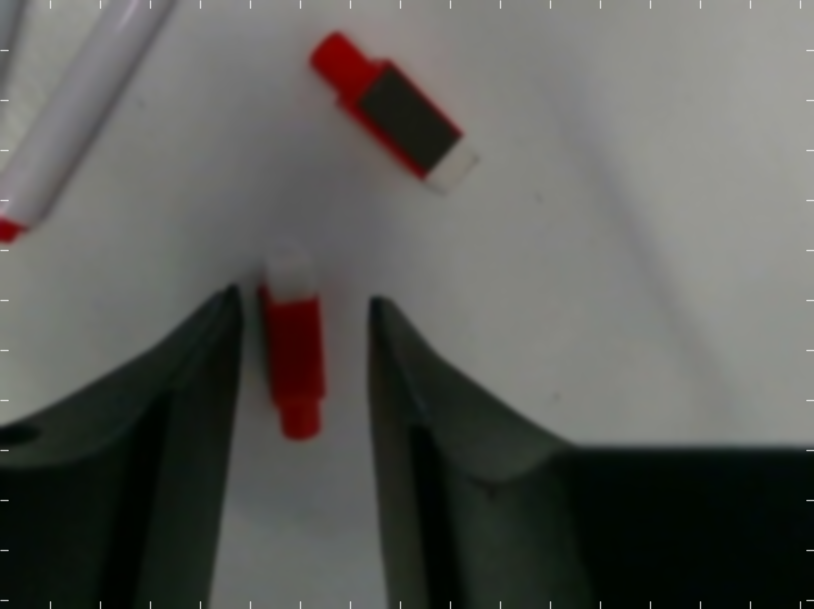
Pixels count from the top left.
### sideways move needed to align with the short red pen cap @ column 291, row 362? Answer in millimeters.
3 mm to the left

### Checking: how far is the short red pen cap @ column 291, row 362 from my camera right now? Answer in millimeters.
149 mm

